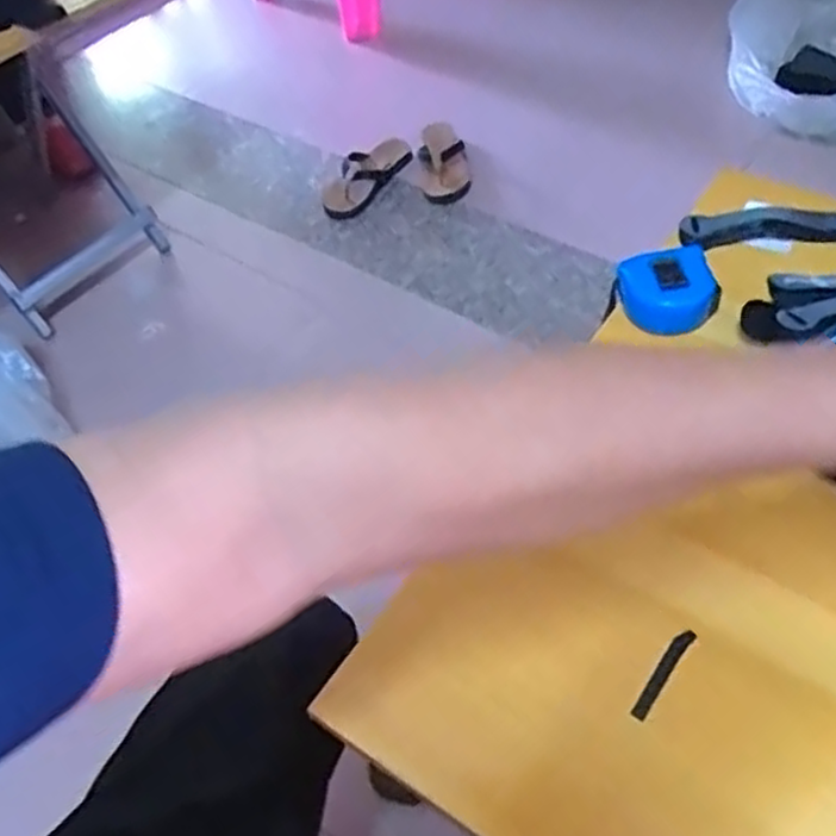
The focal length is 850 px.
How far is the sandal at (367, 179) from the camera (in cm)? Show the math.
Edge pixels: (400, 139), (327, 215)
Physical span ≈ 20.4 cm
Span in pixels = sqrt((400 - 327)^2 + (215 - 139)^2) = 105 px
Depth = focal length * physical span / span in pixels = 850 * 20.4 / 105 = 165.1 cm
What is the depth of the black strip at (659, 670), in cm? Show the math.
Edge pixels: (690, 629), (633, 719)
Physical span ≈ 6.0 cm
Span in pixels = sqrt((690 - 633)^2 + (719 - 629)^2) = 107 px
Depth = focal length * physical span / span in pixels = 850 * 6.0 / 107 = 47.7 cm
